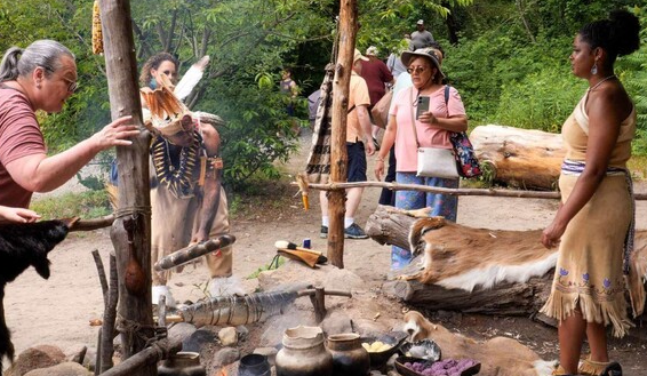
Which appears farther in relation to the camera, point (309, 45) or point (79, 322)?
point (309, 45)

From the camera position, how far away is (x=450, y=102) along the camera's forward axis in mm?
5911

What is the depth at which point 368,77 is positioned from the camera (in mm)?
10891

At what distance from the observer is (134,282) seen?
125 inches

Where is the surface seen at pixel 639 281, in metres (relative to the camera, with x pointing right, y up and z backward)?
(1.94, -0.58, -4.71)

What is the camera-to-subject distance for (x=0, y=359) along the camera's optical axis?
335cm

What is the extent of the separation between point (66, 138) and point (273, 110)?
8.57 feet

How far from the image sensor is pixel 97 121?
9.34 m

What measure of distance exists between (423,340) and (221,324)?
136 centimetres

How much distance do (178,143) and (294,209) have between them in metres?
4.61

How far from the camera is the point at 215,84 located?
9384 mm

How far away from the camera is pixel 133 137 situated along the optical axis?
10.2 feet

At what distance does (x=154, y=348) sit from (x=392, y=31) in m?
7.50

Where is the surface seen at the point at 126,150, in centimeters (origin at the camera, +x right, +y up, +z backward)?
(-82, 16, -315)

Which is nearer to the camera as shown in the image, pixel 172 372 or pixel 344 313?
pixel 172 372

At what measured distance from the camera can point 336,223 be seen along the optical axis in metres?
6.11

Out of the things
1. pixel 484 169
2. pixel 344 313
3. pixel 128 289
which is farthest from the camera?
pixel 484 169

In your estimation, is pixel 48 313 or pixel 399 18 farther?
pixel 399 18

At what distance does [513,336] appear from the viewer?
540 cm

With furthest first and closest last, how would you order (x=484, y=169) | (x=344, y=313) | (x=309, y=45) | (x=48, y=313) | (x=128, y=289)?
1. (x=309, y=45)
2. (x=484, y=169)
3. (x=48, y=313)
4. (x=344, y=313)
5. (x=128, y=289)

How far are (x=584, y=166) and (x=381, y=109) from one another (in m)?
5.29

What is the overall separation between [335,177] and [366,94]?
7.56ft

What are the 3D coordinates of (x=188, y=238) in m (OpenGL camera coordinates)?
(-1.04, -0.39, -5.85)
